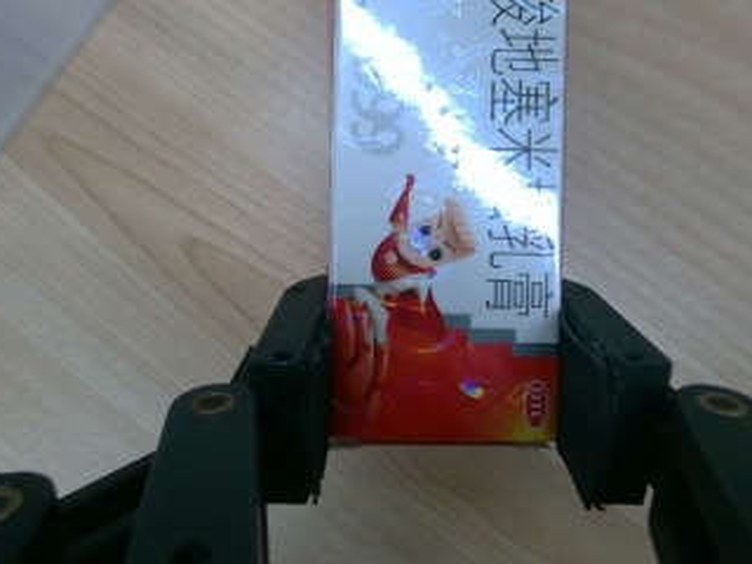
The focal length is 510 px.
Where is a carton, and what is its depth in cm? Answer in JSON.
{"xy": [447, 132], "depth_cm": 8.8}
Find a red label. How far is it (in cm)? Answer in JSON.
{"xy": [536, 391], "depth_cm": 8.8}
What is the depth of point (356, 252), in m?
0.089
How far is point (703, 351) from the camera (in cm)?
13.6
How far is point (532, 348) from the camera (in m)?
0.088
